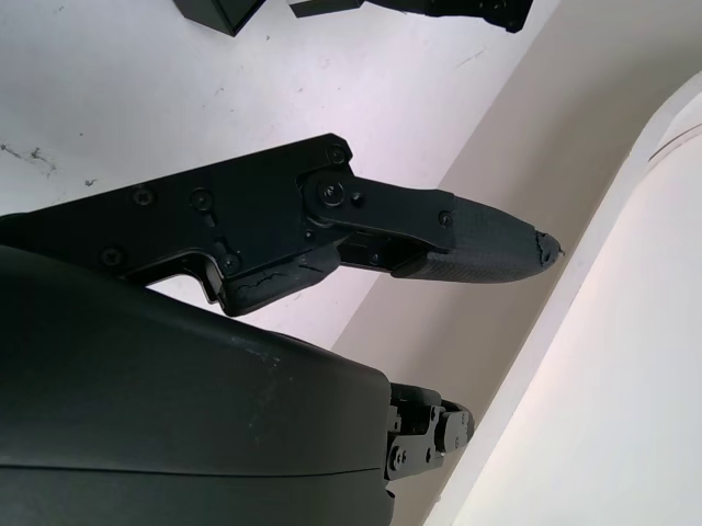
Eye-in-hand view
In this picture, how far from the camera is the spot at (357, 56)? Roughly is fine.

15 inches

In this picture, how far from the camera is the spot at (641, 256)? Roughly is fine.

38 inches

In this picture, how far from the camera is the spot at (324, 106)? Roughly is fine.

15 inches

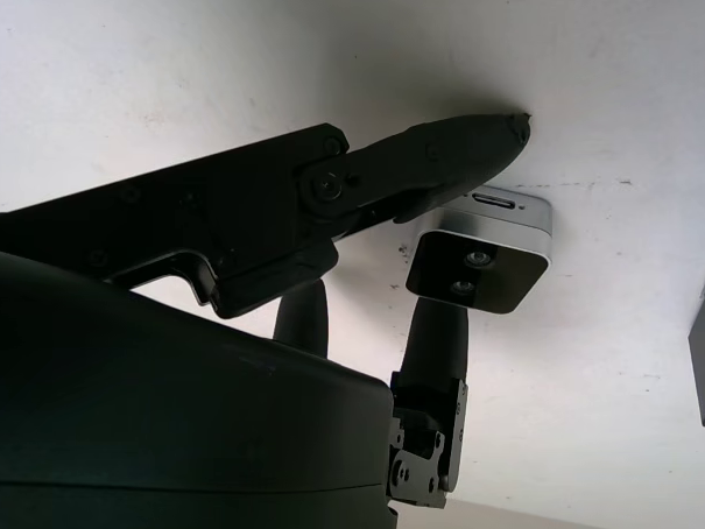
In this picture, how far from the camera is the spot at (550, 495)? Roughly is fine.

21 inches

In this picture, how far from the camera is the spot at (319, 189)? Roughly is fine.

3 inches

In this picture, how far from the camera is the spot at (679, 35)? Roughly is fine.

4 inches

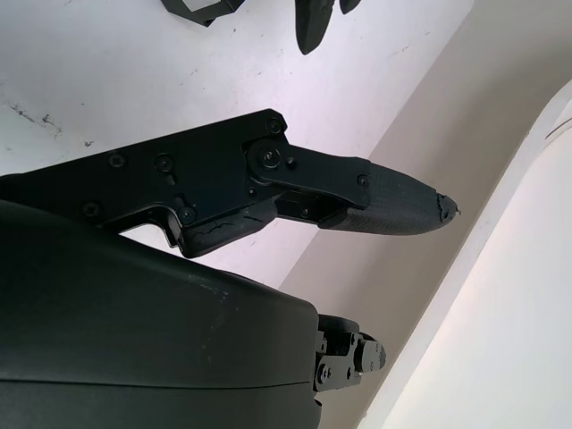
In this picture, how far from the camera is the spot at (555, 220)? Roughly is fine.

37 inches

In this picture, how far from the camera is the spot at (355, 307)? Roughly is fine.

35 inches

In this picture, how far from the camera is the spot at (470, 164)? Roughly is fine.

40 inches

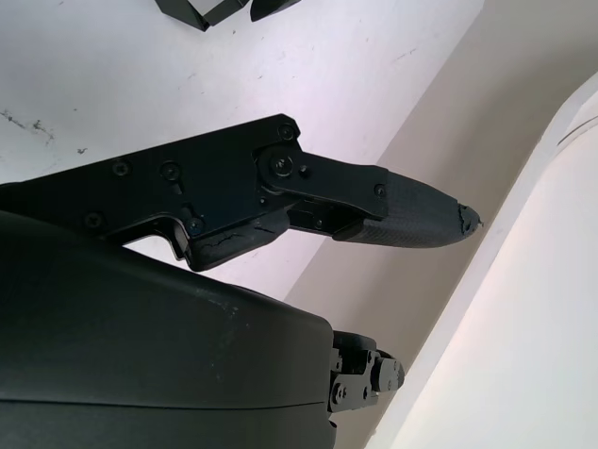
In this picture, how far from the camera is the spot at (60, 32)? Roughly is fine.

8 inches

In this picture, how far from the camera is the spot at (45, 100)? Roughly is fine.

8 inches

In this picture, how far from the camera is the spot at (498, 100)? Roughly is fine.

40 inches

